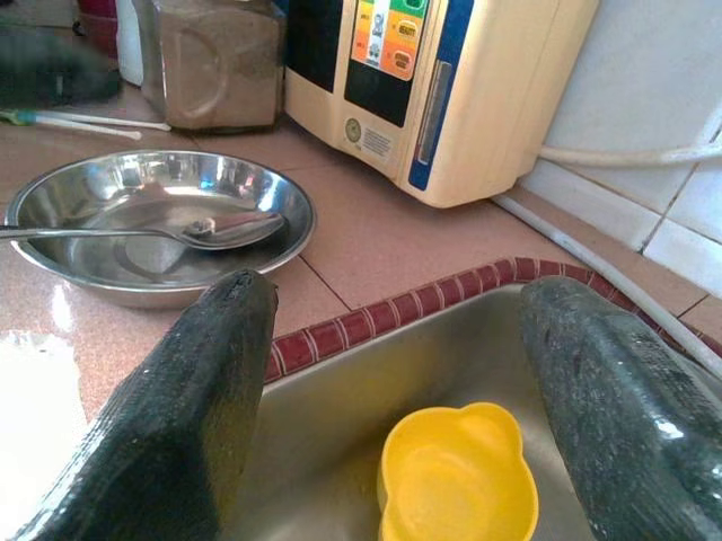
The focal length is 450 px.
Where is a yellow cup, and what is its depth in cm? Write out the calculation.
Location: (456, 475)
Edges: (378, 471), (530, 471)
Apparent size = 530 - 378 = 152 px
Physical size ≈ 10.9 cm
Depth = focal length × physical size / apparent size = 450 × 10.9 / 152 = 32.3 cm
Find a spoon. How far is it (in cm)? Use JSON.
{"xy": [169, 233], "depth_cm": 27.4}
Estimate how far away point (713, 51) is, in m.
0.319
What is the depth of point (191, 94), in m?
0.396
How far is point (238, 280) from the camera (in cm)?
8.9
